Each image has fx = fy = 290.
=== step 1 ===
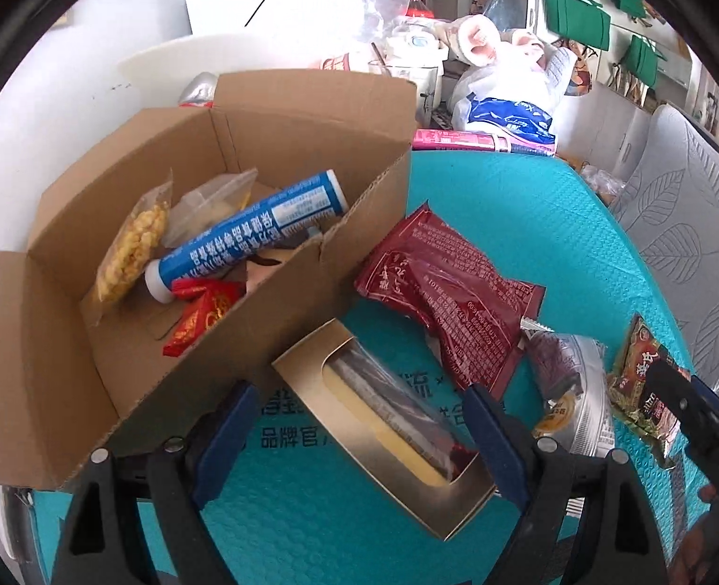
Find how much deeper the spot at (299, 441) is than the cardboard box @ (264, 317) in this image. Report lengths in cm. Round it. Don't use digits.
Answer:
Four centimetres.
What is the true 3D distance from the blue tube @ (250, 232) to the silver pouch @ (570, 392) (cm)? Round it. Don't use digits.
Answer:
Eighteen centimetres.
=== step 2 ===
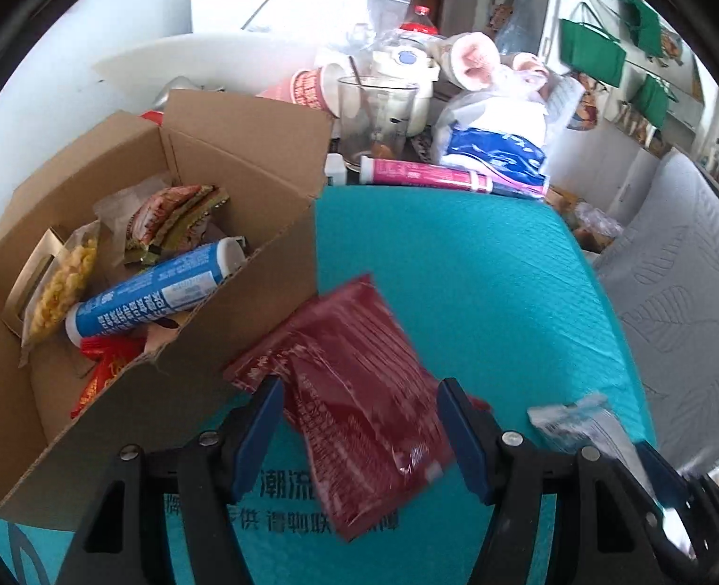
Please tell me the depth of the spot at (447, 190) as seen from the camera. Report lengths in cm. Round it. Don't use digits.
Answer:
Twenty-eight centimetres.
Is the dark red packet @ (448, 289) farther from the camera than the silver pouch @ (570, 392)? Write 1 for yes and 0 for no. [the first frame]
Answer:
1
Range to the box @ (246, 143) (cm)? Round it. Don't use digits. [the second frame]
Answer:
Thirteen centimetres.
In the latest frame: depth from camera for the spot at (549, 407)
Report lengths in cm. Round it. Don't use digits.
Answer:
Fifteen centimetres.
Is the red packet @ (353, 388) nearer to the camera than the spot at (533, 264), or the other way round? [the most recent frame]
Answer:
The red packet @ (353, 388).
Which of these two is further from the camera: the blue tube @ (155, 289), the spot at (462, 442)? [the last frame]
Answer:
The blue tube @ (155, 289).
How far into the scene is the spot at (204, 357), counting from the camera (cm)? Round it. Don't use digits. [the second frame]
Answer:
Ten centimetres.
